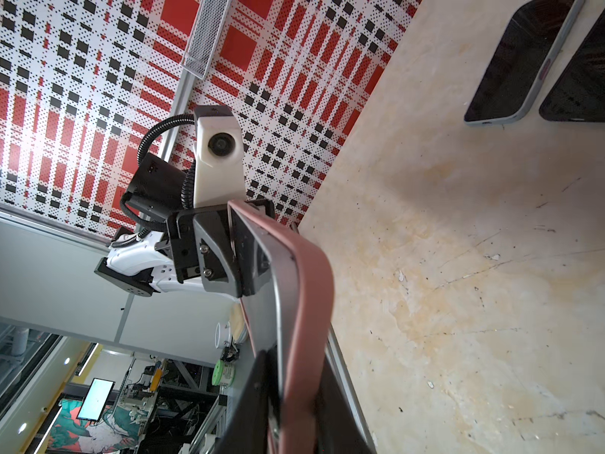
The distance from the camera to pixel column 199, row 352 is 1.013 m.
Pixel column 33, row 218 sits 0.667 m from the camera.
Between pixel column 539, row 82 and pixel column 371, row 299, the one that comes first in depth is pixel column 539, row 82.
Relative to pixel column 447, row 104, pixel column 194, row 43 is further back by 0.145 m.
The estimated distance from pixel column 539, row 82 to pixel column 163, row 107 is 0.710 m.
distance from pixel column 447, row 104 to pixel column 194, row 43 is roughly 0.533 m
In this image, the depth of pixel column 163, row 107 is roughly 0.620 m.
